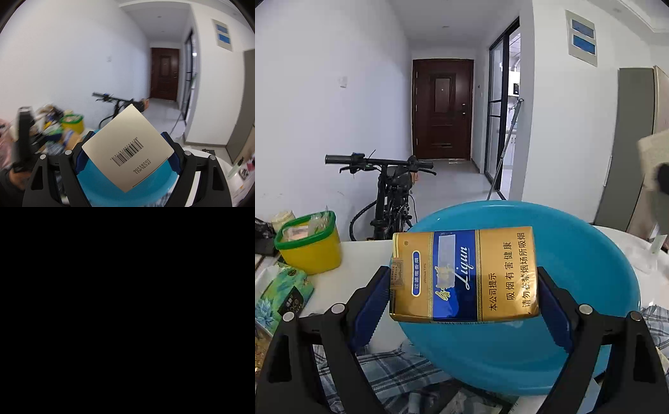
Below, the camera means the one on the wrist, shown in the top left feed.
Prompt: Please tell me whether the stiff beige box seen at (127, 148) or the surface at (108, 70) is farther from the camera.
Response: the surface at (108, 70)

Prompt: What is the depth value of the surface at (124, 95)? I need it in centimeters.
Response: roughly 188.8 cm

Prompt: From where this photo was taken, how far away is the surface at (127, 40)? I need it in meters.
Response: roughly 1.630 m

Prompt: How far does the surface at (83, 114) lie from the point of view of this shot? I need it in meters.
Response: roughly 1.011 m

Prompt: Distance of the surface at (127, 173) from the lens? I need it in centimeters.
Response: roughly 6.7 cm

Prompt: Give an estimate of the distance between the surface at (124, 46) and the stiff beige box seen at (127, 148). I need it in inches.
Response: roughly 74.7 in

